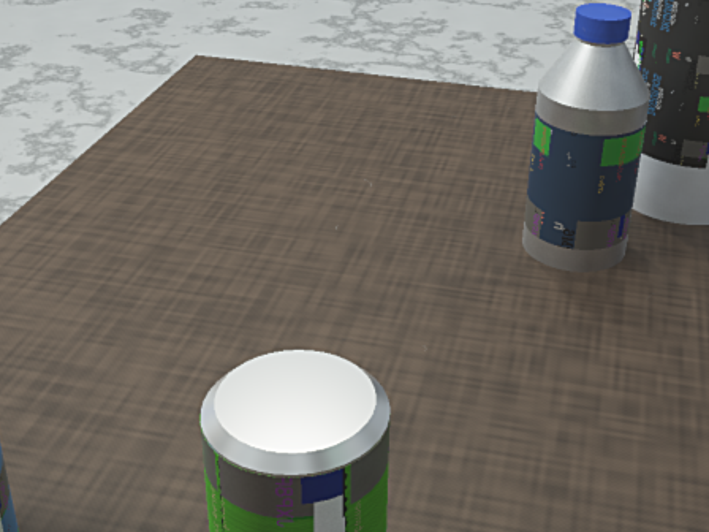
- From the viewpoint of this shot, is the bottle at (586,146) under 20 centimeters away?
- no
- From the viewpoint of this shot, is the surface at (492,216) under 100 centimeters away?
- yes
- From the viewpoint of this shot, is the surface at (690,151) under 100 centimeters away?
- yes
